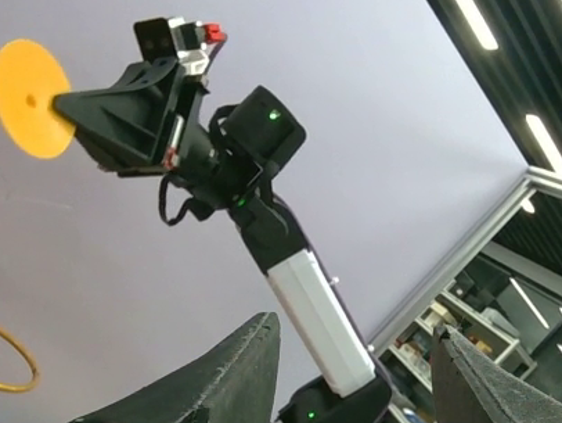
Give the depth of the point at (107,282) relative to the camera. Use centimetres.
Its depth is about 83.3 cm.

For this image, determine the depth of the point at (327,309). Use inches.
The camera is 22.7 in from the point at (327,309).

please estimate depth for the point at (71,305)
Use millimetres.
Around 829 mm.

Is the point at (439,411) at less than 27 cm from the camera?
Yes

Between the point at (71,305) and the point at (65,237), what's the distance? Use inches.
Around 4.2 in, point to point.

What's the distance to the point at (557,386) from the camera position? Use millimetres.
About 4017 mm from the camera.

